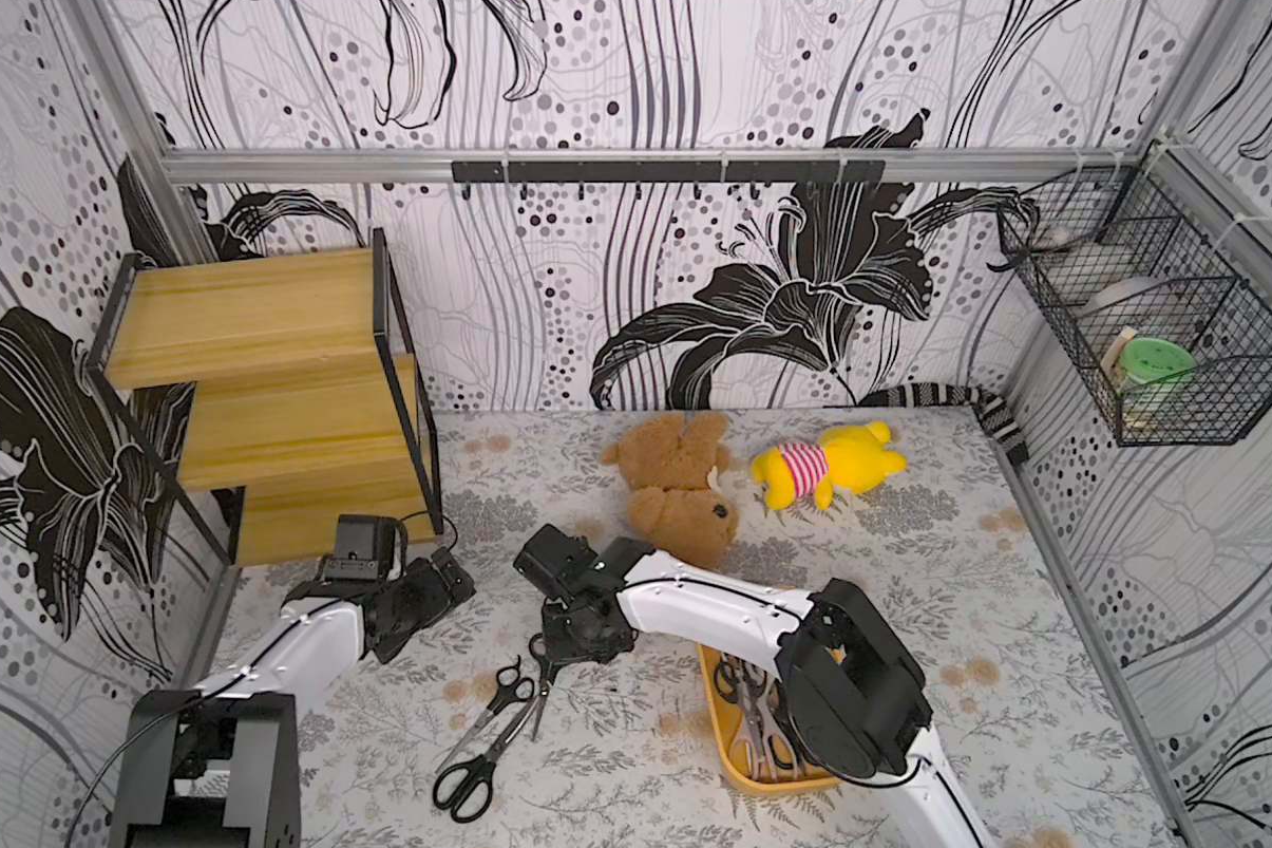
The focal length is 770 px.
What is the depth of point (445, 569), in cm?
86.5
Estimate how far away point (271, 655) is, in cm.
54.9
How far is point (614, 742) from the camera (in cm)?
89.9
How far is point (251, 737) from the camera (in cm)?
45.8
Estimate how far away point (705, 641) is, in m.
0.654
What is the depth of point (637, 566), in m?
0.713
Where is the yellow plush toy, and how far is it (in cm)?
(783, 474), 107.3 cm
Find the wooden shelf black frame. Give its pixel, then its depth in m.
(307, 433), 0.988 m
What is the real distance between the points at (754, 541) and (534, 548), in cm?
41.1
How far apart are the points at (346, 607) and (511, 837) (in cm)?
35.6
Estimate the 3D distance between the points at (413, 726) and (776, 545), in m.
0.533
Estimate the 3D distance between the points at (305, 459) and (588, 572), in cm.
43.6
